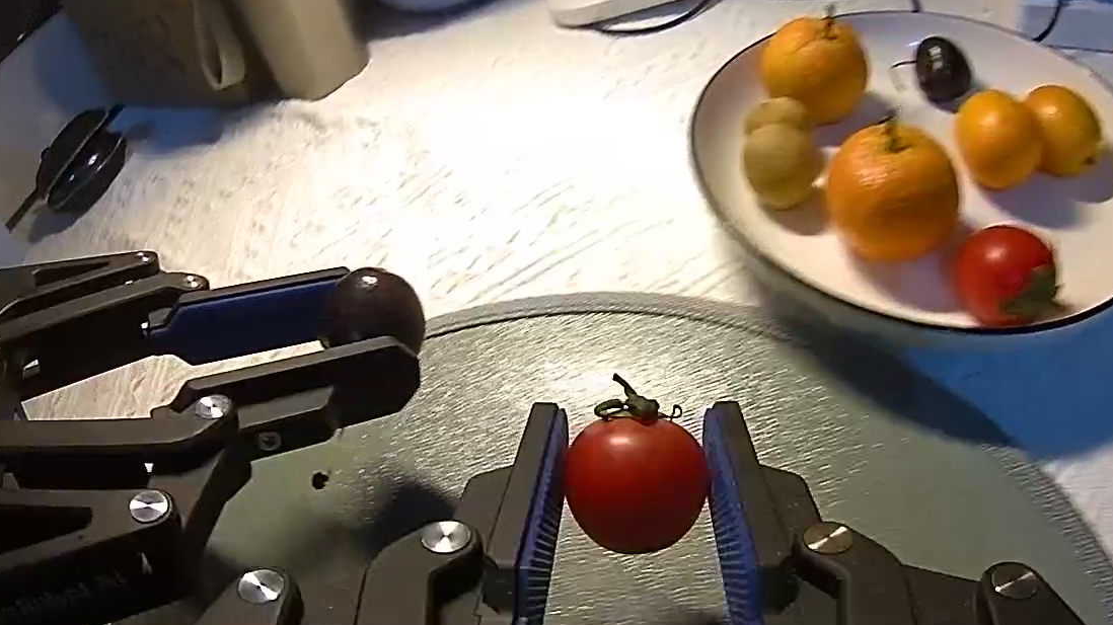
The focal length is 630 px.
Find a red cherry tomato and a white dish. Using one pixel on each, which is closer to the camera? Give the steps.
Red cherry tomato: at (633, 473), depth ≈ 10.5 cm
White dish: at (1106, 222), depth ≈ 17.5 cm
Compare the depths: 10.5 < 17.5
Closer: red cherry tomato
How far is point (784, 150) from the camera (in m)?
0.200
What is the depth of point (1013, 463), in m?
0.138
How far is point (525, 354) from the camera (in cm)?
19.4
